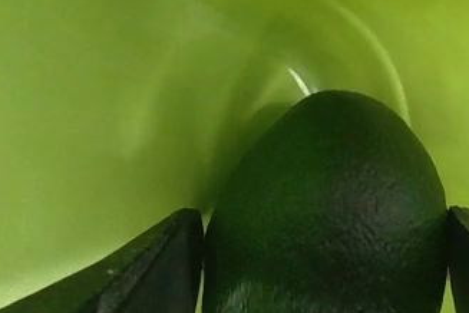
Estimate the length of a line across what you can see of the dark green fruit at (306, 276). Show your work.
Physical size ≈ 5.1 cm
Edge pixels: (204, 276), (445, 276)
Apparent size = 445 - 204 = 241 px
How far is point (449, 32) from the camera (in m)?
0.117
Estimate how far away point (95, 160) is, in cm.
13.1
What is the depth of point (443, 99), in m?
0.147
